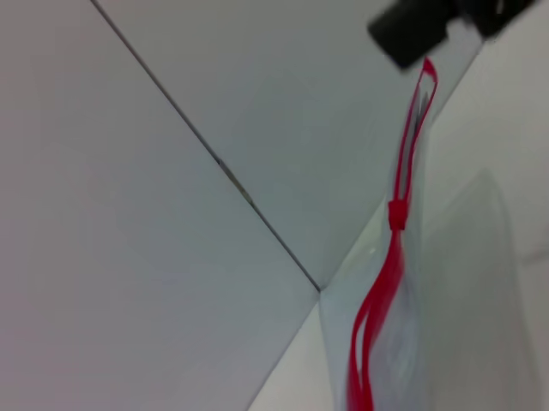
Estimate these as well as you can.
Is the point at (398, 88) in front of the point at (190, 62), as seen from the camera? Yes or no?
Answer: no
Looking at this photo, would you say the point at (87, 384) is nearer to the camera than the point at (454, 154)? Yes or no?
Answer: yes
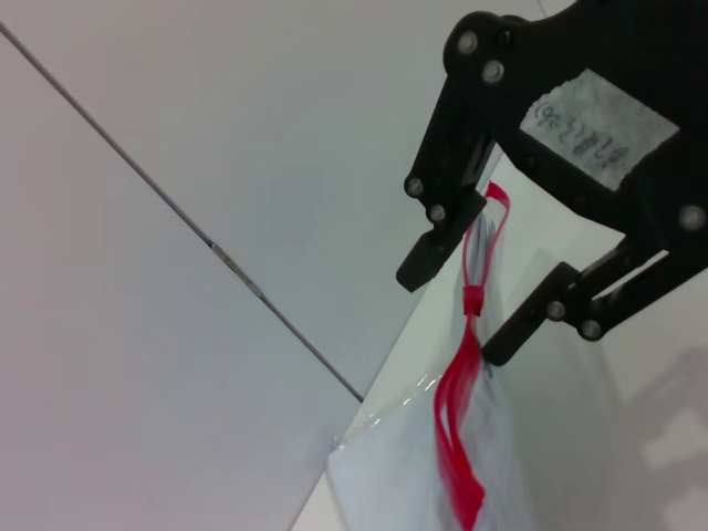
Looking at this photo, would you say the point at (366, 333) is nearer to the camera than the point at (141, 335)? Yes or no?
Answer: no
